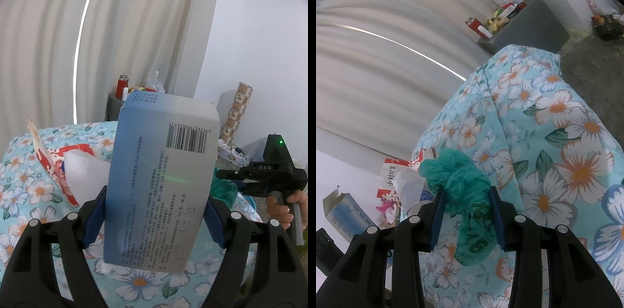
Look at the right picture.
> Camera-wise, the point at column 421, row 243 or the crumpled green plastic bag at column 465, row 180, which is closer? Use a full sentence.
Out of the point at column 421, row 243 and the crumpled green plastic bag at column 465, row 180, closest to the camera is the point at column 421, row 243.
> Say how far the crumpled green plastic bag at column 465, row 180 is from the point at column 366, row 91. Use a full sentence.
The estimated distance from the point at column 366, row 91 to the crumpled green plastic bag at column 465, row 180 is 127.3 cm.
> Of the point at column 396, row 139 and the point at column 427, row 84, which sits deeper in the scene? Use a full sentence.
Comparing how far the point at column 396, row 139 and the point at column 427, row 84 are from the camera, the farther is the point at column 396, row 139.
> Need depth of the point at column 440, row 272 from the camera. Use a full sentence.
The range from the camera to the point at column 440, row 272 is 19.5 cm.
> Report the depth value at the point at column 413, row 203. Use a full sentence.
The camera is separated from the point at column 413, row 203 by 21.8 cm.
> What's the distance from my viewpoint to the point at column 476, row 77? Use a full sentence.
From the lens, the point at column 476, row 77 is about 36.8 cm away.
